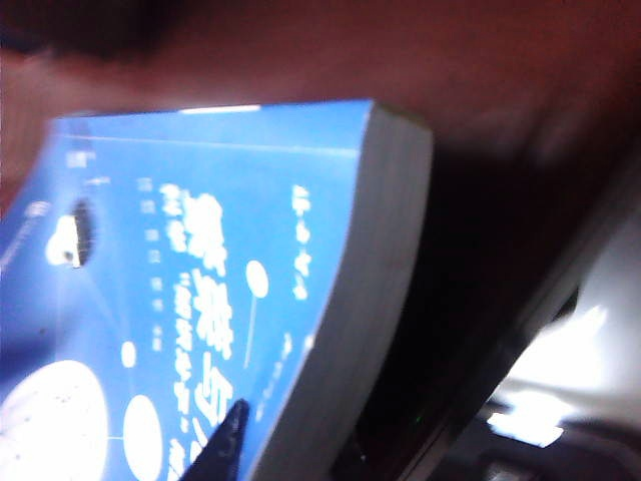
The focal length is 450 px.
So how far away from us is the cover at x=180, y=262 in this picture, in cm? Approximately 16.1 cm.
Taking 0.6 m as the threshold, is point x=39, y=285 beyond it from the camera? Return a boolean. False
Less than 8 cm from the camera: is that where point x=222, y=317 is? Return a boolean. False
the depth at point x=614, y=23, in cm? Approximately 10.0 cm.
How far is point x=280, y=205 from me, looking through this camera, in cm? Approximately 11.2 cm.
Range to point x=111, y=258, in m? Approximately 0.211 m.
